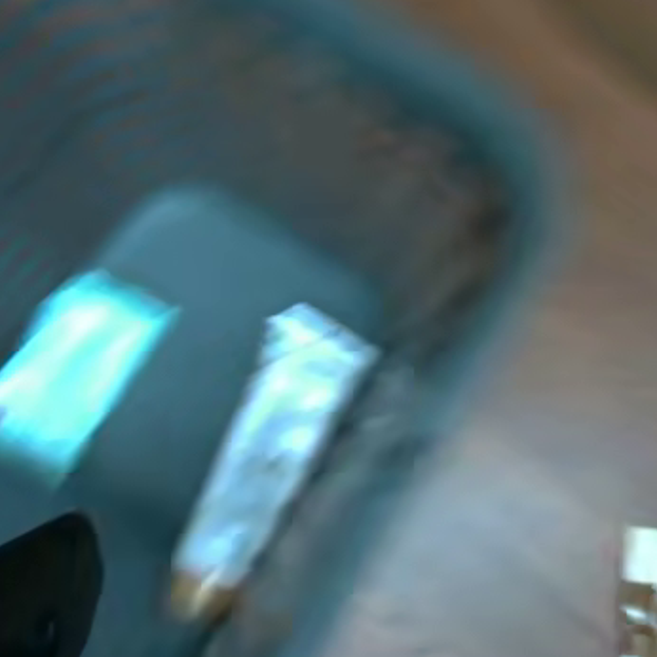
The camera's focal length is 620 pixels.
Prompt: If you tore the picture into two strips with a vertical tear separating the whitish packet at 272,452 from the pale blue packet at 63,357, which strip would the pale blue packet at 63,357 be on, the left or right strip?
Response: Left

Prompt: Suppose someone pokes the pale blue packet at 63,357 so it slides left in the picture; does it go toward the centre or away from the centre of the frame?
Response: Away from the centre

